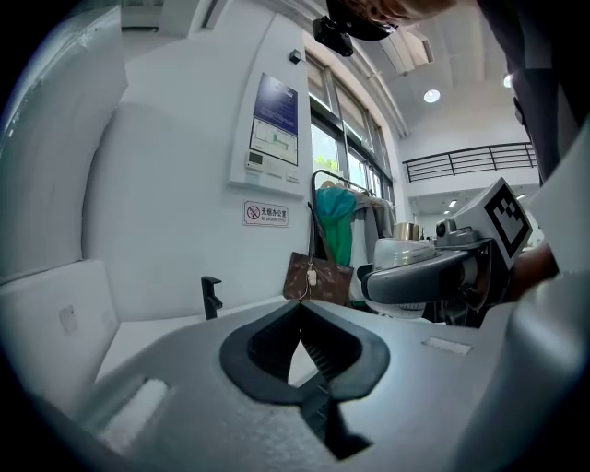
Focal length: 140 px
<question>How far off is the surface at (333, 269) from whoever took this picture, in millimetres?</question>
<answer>712 millimetres or so.</answer>
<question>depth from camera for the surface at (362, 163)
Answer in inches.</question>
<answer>Maybe 85.3 inches.</answer>
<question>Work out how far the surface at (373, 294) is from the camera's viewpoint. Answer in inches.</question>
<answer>About 3.6 inches.</answer>
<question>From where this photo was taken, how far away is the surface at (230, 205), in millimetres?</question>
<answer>Maybe 568 millimetres.</answer>
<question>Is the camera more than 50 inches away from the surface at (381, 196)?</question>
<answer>yes</answer>
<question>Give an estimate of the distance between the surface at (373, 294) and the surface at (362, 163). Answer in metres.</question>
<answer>Best guess: 2.681 metres.</answer>
